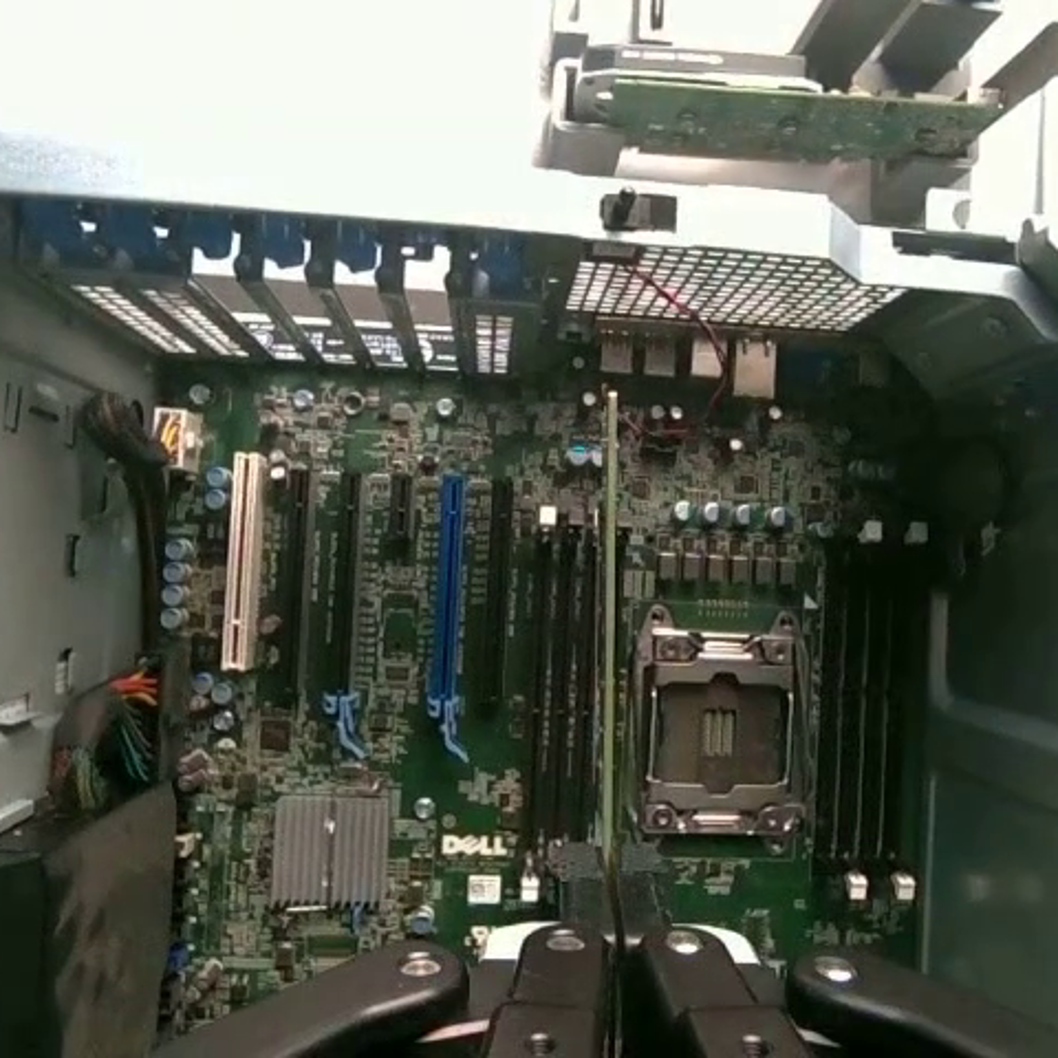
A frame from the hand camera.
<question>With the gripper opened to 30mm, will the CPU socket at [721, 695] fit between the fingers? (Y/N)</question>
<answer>N</answer>
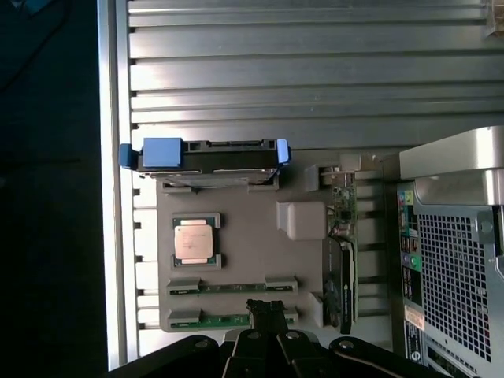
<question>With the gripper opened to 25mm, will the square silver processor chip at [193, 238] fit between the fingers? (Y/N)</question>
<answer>N</answer>
